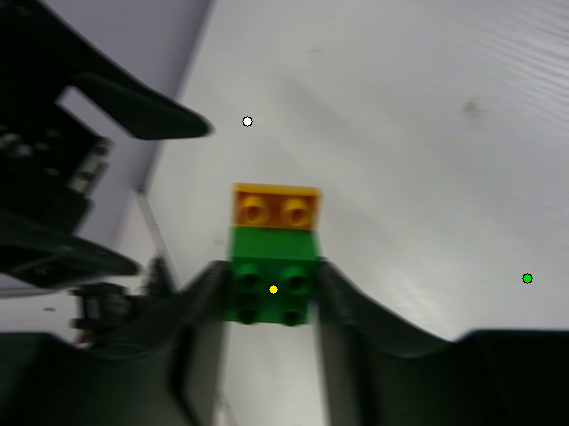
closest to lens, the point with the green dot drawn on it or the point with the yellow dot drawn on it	The point with the yellow dot drawn on it.
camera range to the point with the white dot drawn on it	50.7cm.
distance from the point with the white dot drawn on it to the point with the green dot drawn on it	36.5cm.
